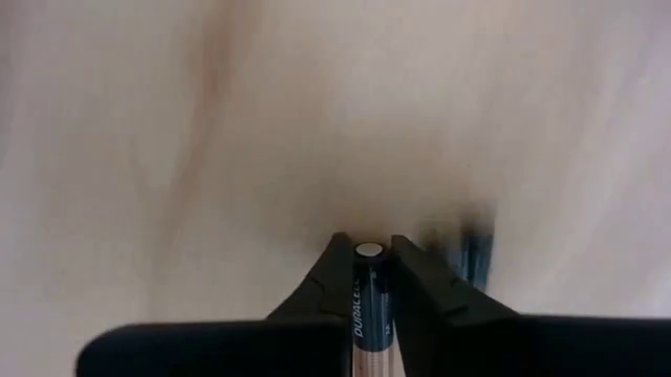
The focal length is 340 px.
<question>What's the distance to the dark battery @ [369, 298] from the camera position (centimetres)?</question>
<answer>9.2 centimeters</answer>
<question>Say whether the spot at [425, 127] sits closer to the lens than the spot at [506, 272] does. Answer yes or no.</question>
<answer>yes</answer>
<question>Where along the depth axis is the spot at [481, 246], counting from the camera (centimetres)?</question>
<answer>11.5 centimeters</answer>
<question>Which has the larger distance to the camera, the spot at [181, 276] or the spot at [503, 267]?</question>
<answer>the spot at [503, 267]</answer>
